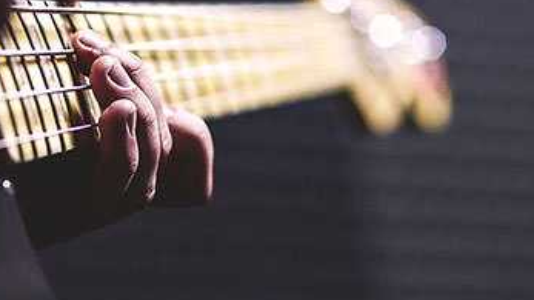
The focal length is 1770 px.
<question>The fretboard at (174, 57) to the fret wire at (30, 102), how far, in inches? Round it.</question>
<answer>5 inches</answer>
